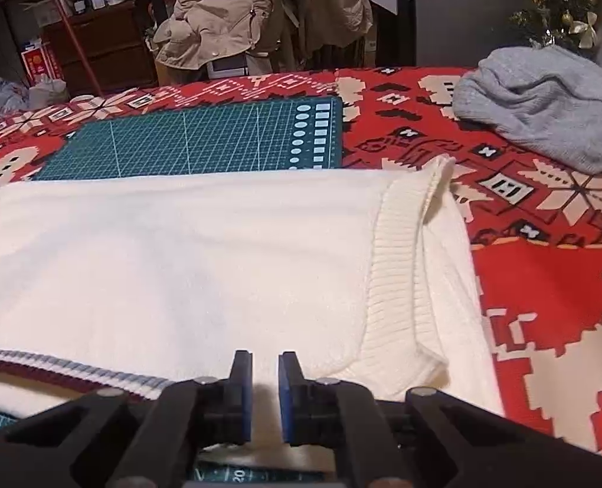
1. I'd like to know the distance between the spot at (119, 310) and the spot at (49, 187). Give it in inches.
~7.1 inches
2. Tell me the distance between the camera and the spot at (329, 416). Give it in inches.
~3.5 inches
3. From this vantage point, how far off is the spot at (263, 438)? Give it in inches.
~5.8 inches
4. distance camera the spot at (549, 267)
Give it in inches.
~9.0 inches
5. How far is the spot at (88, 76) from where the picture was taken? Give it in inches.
~67.1 inches
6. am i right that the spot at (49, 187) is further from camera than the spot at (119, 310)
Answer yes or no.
yes
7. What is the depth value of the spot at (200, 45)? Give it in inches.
~39.4 inches
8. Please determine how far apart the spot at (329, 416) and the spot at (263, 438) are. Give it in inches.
~2.7 inches
